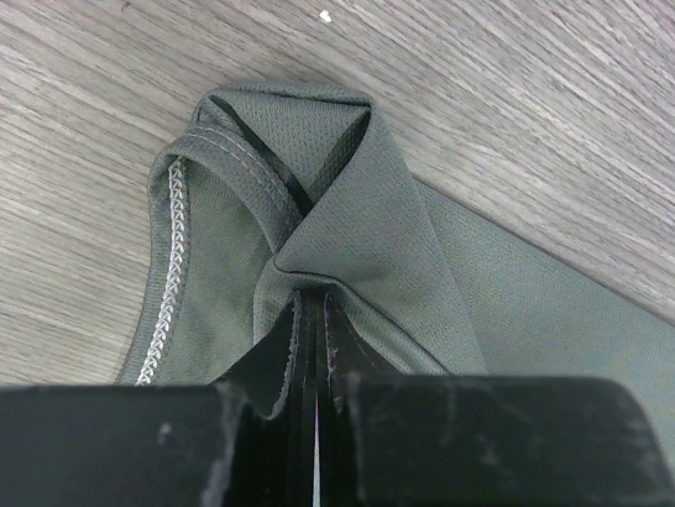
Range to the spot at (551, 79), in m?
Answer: 0.145 m
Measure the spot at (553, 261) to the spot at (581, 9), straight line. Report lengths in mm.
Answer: 79 mm
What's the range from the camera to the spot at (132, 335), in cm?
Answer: 15.0 cm
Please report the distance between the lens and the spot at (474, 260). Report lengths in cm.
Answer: 16.1 cm
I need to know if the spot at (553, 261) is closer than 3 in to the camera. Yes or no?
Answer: no
